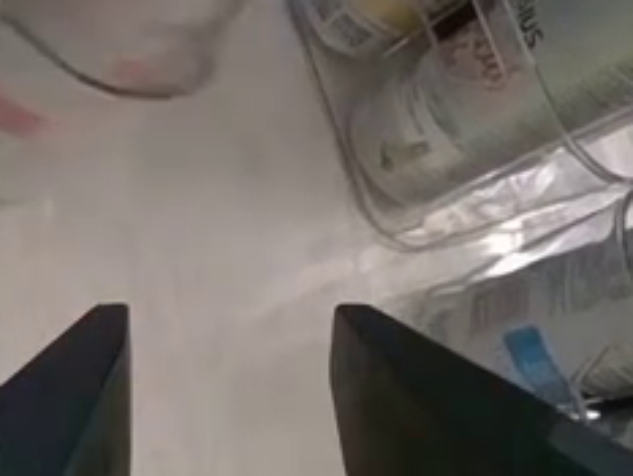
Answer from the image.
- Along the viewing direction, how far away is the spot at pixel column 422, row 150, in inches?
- 14.3 in
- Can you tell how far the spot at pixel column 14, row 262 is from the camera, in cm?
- 28.4 cm
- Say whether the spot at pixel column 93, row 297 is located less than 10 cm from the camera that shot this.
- no
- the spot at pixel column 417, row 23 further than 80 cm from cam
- no
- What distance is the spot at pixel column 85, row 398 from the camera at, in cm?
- 7.6 cm
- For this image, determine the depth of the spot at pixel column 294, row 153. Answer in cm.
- 38.0 cm
